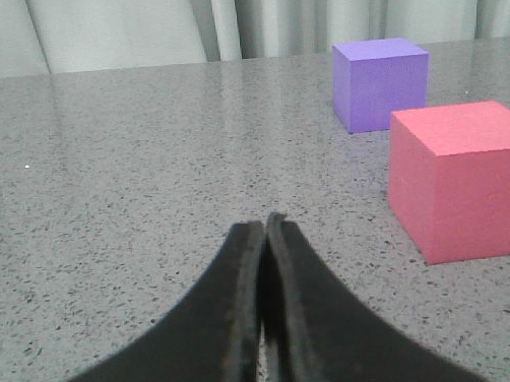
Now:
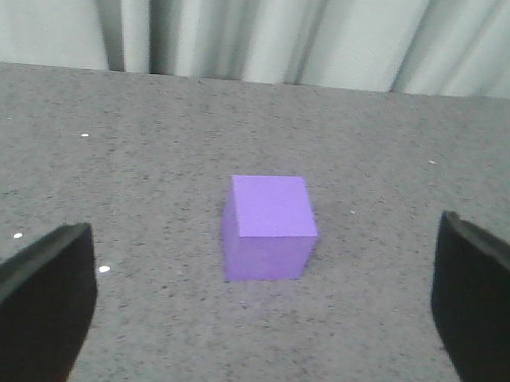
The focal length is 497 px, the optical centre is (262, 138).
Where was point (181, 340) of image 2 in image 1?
[307, 164]
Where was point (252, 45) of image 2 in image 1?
[329, 19]
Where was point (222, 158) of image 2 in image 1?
[319, 84]
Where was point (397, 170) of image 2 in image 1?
[500, 69]
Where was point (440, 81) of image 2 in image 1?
out of view
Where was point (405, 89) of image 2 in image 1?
[490, 36]
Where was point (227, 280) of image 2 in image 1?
[343, 133]
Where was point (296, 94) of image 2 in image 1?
hidden
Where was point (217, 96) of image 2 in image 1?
[306, 60]
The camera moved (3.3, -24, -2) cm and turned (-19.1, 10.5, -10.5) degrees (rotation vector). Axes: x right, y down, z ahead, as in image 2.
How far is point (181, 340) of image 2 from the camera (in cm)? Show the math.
Match in image 1: (307, 164)
Lens distortion: small
Without the rotation = (307, 164) rotated by (19.1, -10.5, 10.5) degrees = (225, -5)
Disparity in y = -5 − 340 = -345 px
Pixels from centre = -5 − 138 = -143 px
Depth = (focal length × move down − pixels from centre × move ahead) ÷ disparity = (497 × (-24) − (-143) × (-2)) ÷ (-345) = (-11928 − 286) ÷ (-345) = -12214 ÷ (-345) = 35.4 cm
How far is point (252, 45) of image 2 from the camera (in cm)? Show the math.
Match in image 1: (329, 19)
Lens distortion: small
Without the rotation = (329, 19) rotated by (19.1, -10.5, 10.5) degrees = (280, -167)
Disparity in y = -167 − 45 = -212 px
Pixels from centre = -167 − 138 = -305 px
Depth = (focal length × move down − pixels from centre × move ahead) ÷ disparity = (497 × (-24) − (-305) × (-2)) ÷ (-212) = (-11928 − 610) ÷ (-212) = -12538 ÷ (-212) = 59.1 cm
